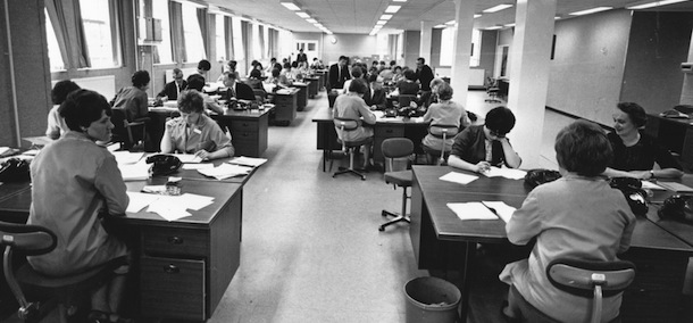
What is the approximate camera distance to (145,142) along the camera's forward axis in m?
7.05

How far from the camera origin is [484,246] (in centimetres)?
403

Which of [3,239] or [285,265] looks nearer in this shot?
[3,239]

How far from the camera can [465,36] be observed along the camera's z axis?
1003 centimetres

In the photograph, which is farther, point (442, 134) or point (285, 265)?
point (442, 134)

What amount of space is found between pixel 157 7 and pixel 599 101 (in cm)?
1107

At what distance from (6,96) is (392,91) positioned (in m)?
7.38

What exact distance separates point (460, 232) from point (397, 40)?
2372cm

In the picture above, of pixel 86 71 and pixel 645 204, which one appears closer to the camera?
pixel 645 204

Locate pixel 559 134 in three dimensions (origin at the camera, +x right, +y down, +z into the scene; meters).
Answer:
(0.96, -0.12, 2.21)

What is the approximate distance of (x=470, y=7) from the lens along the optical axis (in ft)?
32.6

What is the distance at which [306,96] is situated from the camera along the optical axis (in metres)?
13.6

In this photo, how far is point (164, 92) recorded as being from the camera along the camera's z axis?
26.7 feet

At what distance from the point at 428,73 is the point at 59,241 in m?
9.37

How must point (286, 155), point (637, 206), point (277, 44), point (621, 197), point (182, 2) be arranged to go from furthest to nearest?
point (277, 44) > point (182, 2) > point (286, 155) > point (637, 206) > point (621, 197)

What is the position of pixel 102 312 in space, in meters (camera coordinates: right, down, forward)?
(-1.31, 0.81, 2.65)

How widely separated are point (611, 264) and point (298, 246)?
268 centimetres

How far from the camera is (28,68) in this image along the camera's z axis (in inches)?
242

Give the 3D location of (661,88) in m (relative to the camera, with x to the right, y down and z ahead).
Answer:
(7.15, -1.66, 11.16)

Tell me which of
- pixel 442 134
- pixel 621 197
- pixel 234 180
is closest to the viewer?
pixel 621 197

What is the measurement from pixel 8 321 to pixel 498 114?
136 inches

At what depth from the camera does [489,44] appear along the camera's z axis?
20922 millimetres

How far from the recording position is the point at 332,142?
7117 mm
